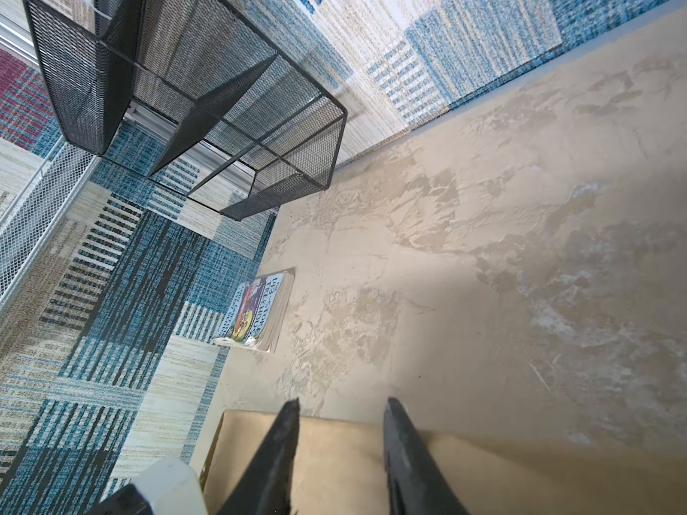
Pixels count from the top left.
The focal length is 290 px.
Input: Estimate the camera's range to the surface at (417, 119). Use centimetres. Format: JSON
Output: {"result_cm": 44.0}
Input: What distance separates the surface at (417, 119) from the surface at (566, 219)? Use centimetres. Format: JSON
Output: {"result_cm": 27.6}
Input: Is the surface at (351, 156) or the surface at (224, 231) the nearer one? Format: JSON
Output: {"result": "surface at (351, 156)"}
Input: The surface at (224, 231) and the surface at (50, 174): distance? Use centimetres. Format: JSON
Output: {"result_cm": 31.1}
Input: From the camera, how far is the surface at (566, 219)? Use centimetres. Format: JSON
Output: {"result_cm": 23.1}
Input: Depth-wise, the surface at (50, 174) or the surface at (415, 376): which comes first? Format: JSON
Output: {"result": "surface at (415, 376)"}
